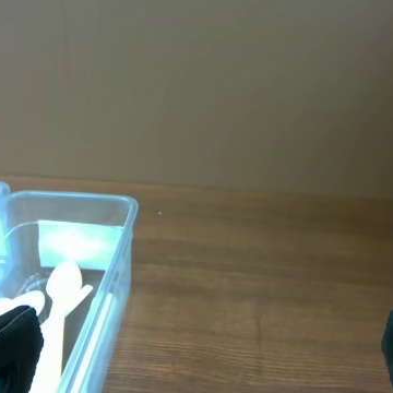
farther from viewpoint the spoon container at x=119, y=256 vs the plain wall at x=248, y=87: plain wall
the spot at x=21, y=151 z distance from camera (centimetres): 62
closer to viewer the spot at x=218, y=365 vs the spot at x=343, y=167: spot at x=218, y=365
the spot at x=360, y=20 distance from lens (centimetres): 50
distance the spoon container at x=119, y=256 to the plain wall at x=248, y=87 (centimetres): 38
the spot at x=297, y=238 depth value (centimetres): 49
